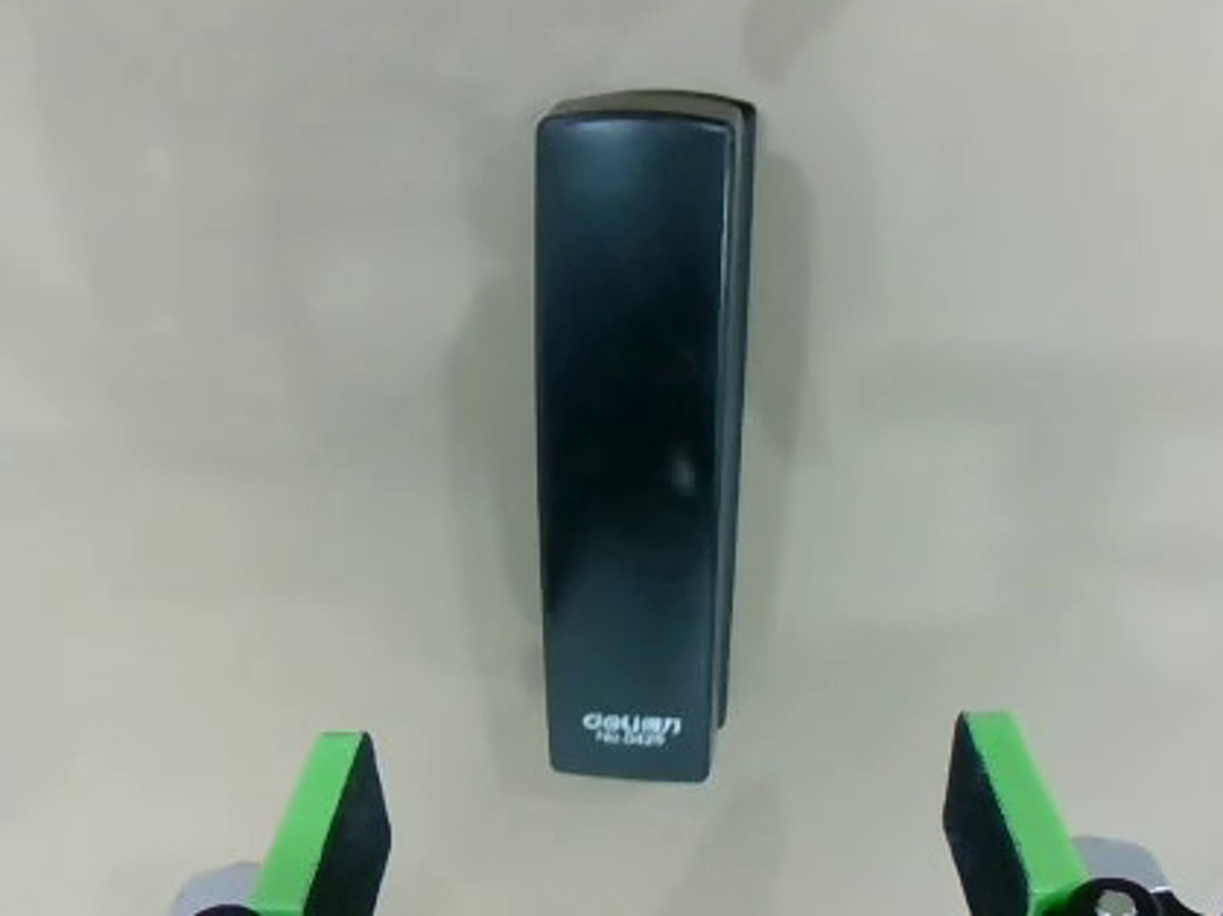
Input: Planning a pinch grasp on the stapler: how wide is it, in cm? Answer in JSON.
Output: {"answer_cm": 2.9}
Input: What's the spatial distance between the counter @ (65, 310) and the stapler @ (643, 471), in cm? Answer in JSON.
Output: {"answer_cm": 14.1}
